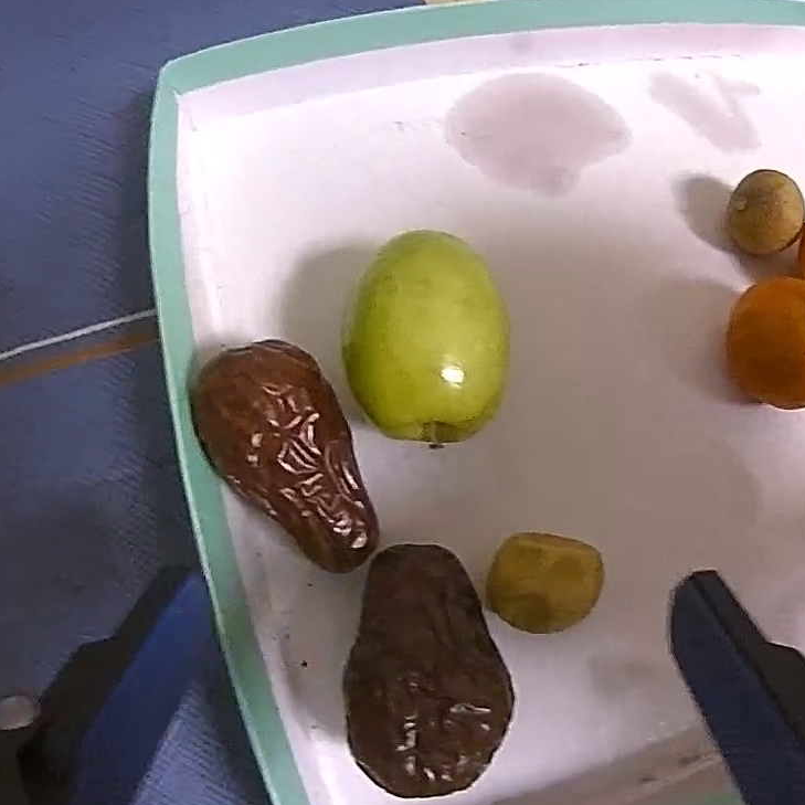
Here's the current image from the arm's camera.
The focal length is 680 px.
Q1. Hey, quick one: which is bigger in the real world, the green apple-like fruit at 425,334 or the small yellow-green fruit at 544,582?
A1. The green apple-like fruit

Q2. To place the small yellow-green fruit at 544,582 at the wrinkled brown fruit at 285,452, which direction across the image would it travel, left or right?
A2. Left

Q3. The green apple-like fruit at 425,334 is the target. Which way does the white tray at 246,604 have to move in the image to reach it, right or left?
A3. Right

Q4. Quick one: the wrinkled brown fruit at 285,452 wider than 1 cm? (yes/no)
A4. Yes

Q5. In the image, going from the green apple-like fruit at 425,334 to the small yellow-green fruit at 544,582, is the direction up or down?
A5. Down

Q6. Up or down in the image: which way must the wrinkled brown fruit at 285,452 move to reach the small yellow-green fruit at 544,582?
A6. Down

